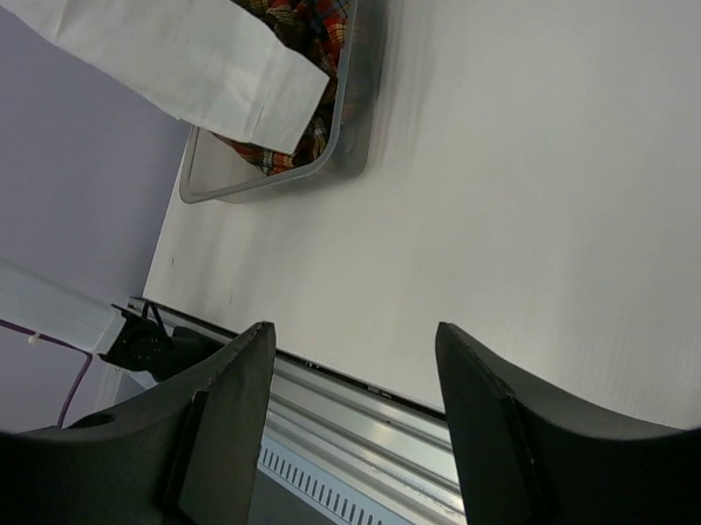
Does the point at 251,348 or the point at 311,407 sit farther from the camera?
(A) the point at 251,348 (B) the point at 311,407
(B) the point at 311,407
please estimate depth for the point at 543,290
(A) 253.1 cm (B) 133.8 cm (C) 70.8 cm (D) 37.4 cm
(D) 37.4 cm
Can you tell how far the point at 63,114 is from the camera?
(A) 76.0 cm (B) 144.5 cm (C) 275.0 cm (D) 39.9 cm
(A) 76.0 cm
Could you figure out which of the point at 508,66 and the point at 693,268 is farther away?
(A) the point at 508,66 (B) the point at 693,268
(A) the point at 508,66
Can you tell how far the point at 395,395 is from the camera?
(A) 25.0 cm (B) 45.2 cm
(B) 45.2 cm
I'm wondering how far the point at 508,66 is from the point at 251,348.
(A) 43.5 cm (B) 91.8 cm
(A) 43.5 cm
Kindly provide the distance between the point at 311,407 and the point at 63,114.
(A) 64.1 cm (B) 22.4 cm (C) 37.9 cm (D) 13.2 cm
(A) 64.1 cm
